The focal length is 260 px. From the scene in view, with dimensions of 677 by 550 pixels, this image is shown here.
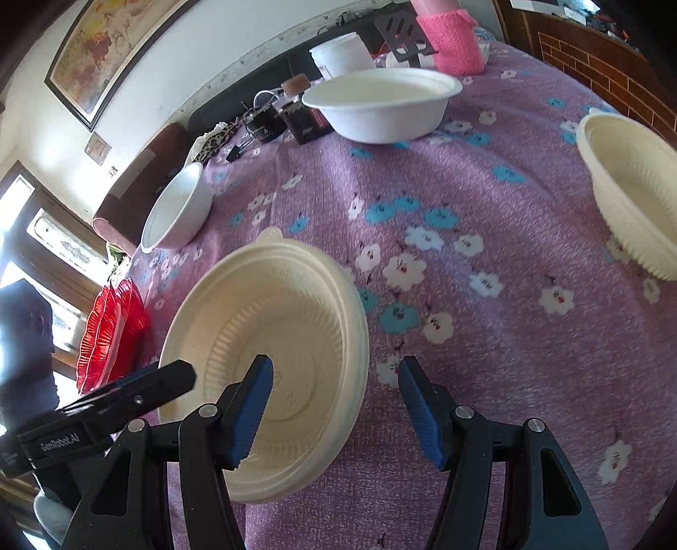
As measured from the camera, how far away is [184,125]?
1.429 metres

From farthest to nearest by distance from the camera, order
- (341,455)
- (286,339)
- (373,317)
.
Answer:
(286,339) → (373,317) → (341,455)

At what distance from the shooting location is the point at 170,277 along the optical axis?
0.312 m

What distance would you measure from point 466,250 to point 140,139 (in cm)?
250.6

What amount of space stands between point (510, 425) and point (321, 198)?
222mm

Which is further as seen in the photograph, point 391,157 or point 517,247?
point 391,157

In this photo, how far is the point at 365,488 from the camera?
0.339 ft

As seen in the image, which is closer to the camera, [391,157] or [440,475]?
[440,475]

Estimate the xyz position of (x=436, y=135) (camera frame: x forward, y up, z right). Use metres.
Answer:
(0.195, 0.145, 0.094)

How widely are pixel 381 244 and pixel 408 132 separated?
111mm

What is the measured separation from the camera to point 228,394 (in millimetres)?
88

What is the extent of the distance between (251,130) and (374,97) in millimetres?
243

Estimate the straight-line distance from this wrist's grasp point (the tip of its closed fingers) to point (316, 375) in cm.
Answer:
2.6

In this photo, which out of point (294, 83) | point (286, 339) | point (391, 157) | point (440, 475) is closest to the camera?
point (440, 475)

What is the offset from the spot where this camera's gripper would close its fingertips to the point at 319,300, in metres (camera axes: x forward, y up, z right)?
(0.028, 0.032, -0.010)

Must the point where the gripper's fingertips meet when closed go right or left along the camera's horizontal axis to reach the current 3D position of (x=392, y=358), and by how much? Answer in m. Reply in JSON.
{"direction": "right", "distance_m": 0.030}

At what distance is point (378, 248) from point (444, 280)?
51 millimetres

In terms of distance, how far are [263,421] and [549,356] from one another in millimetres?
169

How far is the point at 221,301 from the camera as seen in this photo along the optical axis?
174mm

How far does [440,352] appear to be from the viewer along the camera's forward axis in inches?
4.82

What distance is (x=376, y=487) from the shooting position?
0.102 metres

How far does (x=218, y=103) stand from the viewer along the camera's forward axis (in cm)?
119.3

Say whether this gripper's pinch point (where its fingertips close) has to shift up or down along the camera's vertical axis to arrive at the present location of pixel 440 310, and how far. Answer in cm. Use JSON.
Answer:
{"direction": "up", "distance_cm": 2.7}

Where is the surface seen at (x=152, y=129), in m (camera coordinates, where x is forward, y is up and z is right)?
(1.401, 1.312, -1.464)

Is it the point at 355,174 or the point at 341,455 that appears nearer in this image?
the point at 341,455

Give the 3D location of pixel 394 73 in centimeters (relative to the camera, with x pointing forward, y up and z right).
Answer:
(21.3, 25.0, 6.9)

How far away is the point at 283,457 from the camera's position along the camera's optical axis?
0.419 ft
